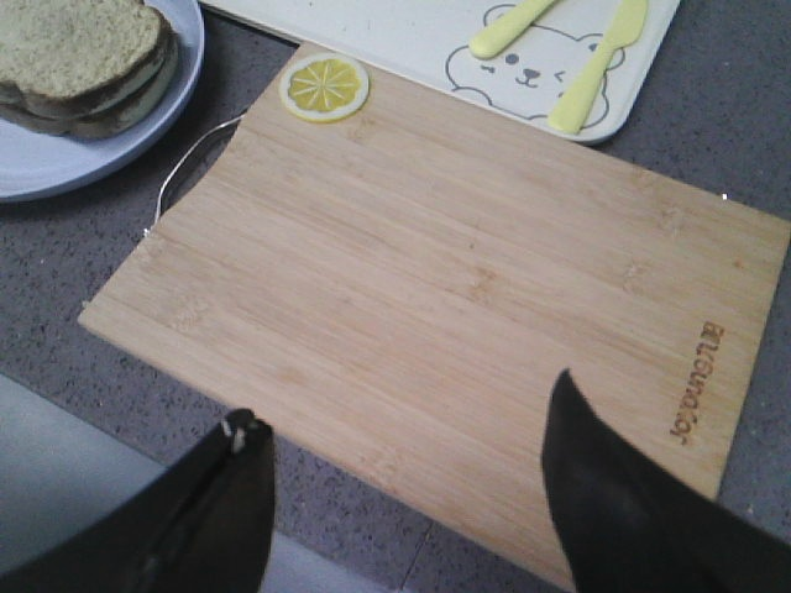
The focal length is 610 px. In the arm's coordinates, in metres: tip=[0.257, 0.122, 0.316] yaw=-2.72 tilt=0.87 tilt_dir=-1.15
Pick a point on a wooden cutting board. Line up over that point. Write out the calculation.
Wooden cutting board: at (383, 278)
Where the gripper would land: (411, 554)
Error right in the picture ≈ -0.011 m
Error up in the picture ≈ 0.139 m
Picture right, in the arm's axes = (cos(yaw), sin(yaw)) = (cos(-2.72), sin(-2.72)) = (-0.912, -0.409)
Picture up, in the arm's axes = (-sin(yaw), cos(yaw)) = (0.409, -0.912)
Move = error right · picture right + error up · picture up = -0.011 · (-0.912, -0.409) + 0.139 · (0.409, -0.912) = (0.067, -0.122) m
Goal = tip + move = (0.257, 0.122) + (0.067, -0.122) = (0.324, 0.000) m
Length of the move = √(0.067² + (-0.122)²) = 0.139 m
Lined up before moving (within 0.02 m)? 0.139 ≥ 0.02, so no
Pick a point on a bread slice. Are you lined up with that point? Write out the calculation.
Bread slice: at (76, 56)
Where the gripper would land: (411, 554)
Error right in the picture ≈ -0.193 m
Error up in the picture ≈ 0.272 m
Picture right, in the arm's axes = (cos(yaw), sin(yaw)) = (cos(-2.72), sin(-2.72)) = (-0.912, -0.409)
Picture up, in the arm's axes = (-sin(yaw), cos(yaw)) = (0.409, -0.912)
Move = error right · picture right + error up · picture up = -0.193 · (-0.912, -0.409) + 0.272 · (0.409, -0.912) = (0.287, -0.169) m
Goal = tip + move = (0.257, 0.122) + (0.287, -0.169) = (0.544, -0.047) m
Length of the move = √(0.287² + (-0.169)²) = 0.333 m
Lined up (within 0.02 m)? 0.333 ≥ 0.02, so no
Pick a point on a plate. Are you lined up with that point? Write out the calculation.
Plate: at (42, 166)
Where the gripper would land: (411, 554)
Error right in the picture ≈ -0.228 m
Error up in the picture ≈ 0.229 m
Picture right, in the arm's axes = (cos(yaw), sin(yaw)) = (cos(-2.72), sin(-2.72)) = (-0.912, -0.409)
Picture up, in the arm's axes = (-sin(yaw), cos(yaw)) = (0.409, -0.912)
Move = error right · picture right + error up · picture up = -0.228 · (-0.912, -0.409) + 0.229 · (0.409, -0.912) = (0.302, -0.116) m
Goal = tip + move = (0.257, 0.122) + (0.302, -0.116) = (0.559, 0.006) m
Length of the move = √(0.302² + (-0.116)²) = 0.324 m
Lined up (within 0.02 m)? 0.324 ≥ 0.02, so no
